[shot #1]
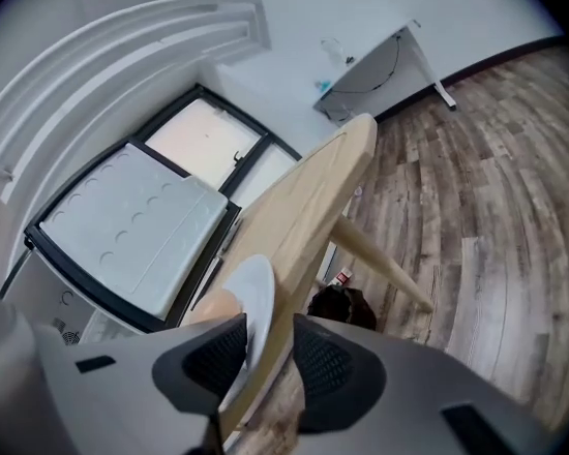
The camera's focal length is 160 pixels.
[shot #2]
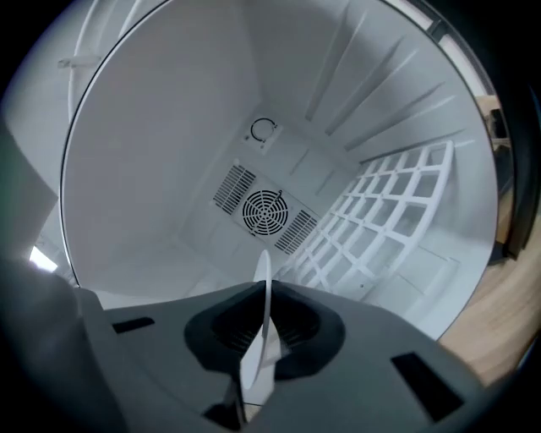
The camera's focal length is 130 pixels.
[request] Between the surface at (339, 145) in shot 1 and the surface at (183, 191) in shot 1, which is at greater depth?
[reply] the surface at (183, 191) in shot 1
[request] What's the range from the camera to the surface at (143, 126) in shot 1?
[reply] 82.0 centimetres
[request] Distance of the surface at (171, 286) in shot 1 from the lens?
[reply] 26.8 centimetres
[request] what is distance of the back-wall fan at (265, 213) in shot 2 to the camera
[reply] 22.7 centimetres
